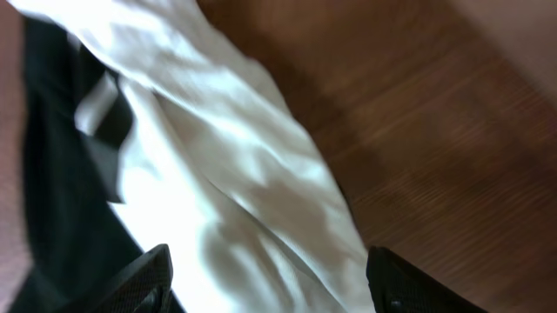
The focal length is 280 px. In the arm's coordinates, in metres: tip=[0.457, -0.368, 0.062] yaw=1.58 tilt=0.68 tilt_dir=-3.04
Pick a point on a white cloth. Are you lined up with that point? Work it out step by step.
White cloth: pixel (231, 195)
Spot straight below the gripper: (279, 253)
Error right in the image ≈ -0.021 m
Error up in the image ≈ 0.024 m
Image right, in the arm's axes = (cos(yaw), sin(yaw)) = (cos(1.58), sin(1.58)) = (-0.009, 1.000)
Image up, in the arm's axes = (-sin(yaw), cos(yaw)) = (-1.000, -0.009)
Move = error right × image right + error up × image up = -0.021 × (-0.009, 1.000) + 0.024 × (-1.000, -0.009) = (-0.024, -0.021) m
Goal = tip + move = (0.457, -0.368) + (-0.024, -0.021) = (0.433, -0.389) m
Distance to move = √((-0.024)² + (-0.021)²) = 0.032 m
Lined up (within 0.02 m)? 0.032 ≥ 0.02, so no
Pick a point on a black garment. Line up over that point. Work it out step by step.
Black garment: pixel (83, 247)
Spot straight below the gripper: (279, 253)
Error right in the image ≈ -0.114 m
Error up in the image ≈ -0.002 m
Image right, in the arm's axes = (cos(yaw), sin(yaw)) = (cos(1.58), sin(1.58)) = (-0.009, 1.000)
Image up, in the arm's axes = (-sin(yaw), cos(yaw)) = (-1.000, -0.009)
Move = error right × image right + error up × image up = -0.114 × (-0.009, 1.000) + (-0.002) × (-1.000, -0.009) = (0.003, -0.114) m
Goal = tip + move = (0.457, -0.368) + (0.003, -0.114) = (0.460, -0.482) m
Distance to move = √(0.003² + (-0.114)²) = 0.114 m
Lined up already (within 0.02 m)? 0.114 ≥ 0.02, so no
